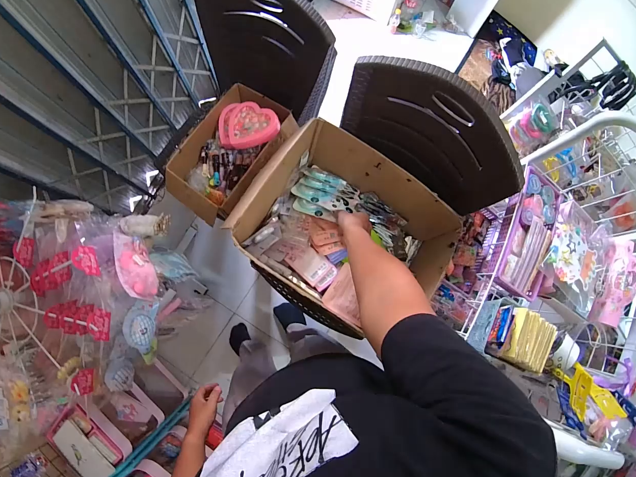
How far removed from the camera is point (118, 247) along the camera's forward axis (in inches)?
17.17

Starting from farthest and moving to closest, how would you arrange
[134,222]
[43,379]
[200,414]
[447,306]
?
[447,306] > [134,222] > [200,414] > [43,379]

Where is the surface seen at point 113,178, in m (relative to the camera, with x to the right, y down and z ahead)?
(-0.758, -0.228, 0.984)

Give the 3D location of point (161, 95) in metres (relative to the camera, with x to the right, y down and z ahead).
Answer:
(-0.583, -0.560, 1.008)

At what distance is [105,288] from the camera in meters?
0.370

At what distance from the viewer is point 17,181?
1.810 ft

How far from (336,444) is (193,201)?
691mm

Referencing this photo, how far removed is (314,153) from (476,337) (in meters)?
0.580

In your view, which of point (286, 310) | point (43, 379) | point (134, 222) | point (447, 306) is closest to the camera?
point (43, 379)

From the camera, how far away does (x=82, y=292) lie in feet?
1.192

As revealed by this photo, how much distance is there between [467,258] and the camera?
30.18 inches

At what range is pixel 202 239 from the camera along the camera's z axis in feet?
4.343

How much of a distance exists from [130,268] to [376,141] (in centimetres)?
54.1

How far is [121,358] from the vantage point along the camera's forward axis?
0.418 meters

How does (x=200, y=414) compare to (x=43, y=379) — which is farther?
(x=200, y=414)

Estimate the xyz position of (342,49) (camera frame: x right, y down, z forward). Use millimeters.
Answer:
(191, -1096, 1603)

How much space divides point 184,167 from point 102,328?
0.563m

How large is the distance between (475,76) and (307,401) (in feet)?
6.545

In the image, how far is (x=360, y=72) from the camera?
0.513 metres

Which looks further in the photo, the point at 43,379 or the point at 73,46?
the point at 73,46

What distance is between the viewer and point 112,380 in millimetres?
394

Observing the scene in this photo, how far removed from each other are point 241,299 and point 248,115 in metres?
0.835

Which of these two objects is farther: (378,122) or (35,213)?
(378,122)
